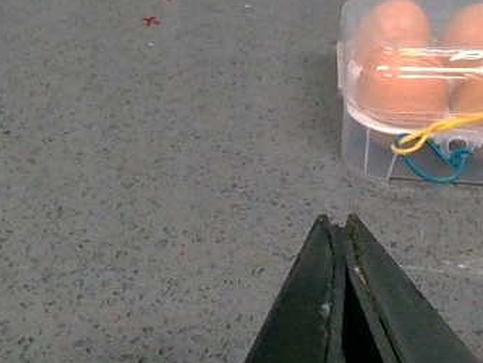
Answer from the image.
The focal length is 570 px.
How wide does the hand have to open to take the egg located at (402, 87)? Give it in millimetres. 41 millimetres.
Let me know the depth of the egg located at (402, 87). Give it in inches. 9.7 inches.
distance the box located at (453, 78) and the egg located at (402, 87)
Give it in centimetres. 2.3 centimetres.
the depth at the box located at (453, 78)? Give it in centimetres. 24.7 centimetres.
